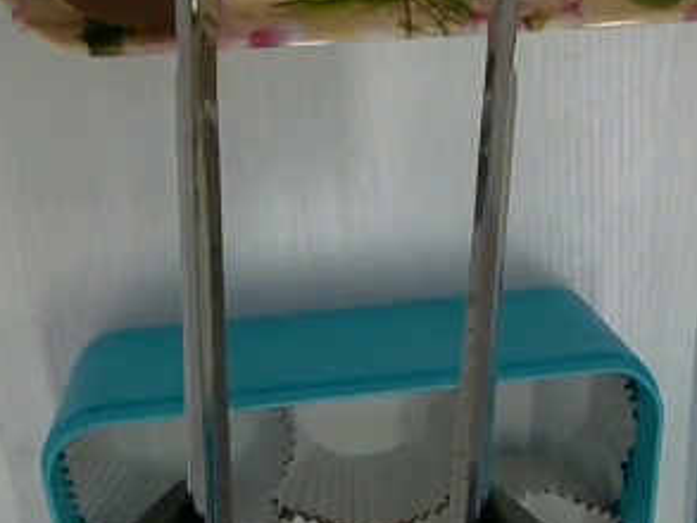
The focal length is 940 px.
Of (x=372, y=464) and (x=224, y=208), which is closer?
(x=224, y=208)

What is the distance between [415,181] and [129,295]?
99mm

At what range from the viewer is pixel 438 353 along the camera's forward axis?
0.273 meters

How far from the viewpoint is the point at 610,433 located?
0.314 metres

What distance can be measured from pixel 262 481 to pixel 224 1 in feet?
0.481

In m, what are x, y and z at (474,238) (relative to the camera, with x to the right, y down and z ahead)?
(0.041, -0.007, 0.304)

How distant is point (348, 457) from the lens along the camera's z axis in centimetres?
32.5

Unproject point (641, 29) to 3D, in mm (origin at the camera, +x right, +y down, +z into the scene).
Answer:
(89, -70, 295)

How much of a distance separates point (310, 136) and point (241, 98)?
24 millimetres

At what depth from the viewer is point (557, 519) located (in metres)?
0.320

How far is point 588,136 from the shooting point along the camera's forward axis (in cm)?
30.3

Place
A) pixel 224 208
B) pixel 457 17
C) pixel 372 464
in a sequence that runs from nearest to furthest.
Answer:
1. pixel 457 17
2. pixel 224 208
3. pixel 372 464

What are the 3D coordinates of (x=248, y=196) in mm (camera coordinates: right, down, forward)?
(-31, -20, 298)

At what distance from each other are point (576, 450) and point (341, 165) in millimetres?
131

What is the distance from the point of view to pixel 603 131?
0.303 meters

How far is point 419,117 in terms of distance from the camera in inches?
11.65

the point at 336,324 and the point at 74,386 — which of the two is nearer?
the point at 74,386

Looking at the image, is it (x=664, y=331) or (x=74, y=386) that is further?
(x=664, y=331)

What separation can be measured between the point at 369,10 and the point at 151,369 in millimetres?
122

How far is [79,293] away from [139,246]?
0.025 metres

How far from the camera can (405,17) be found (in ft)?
0.901

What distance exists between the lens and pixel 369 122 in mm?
295

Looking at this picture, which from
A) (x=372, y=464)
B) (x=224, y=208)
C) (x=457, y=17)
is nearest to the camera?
(x=457, y=17)
